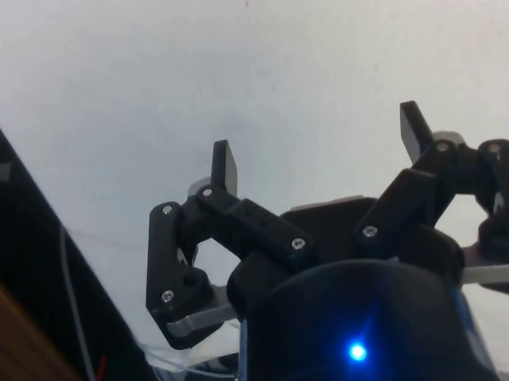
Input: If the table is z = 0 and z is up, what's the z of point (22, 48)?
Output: 0.0 in.
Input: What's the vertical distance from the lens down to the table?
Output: 16.8 in.
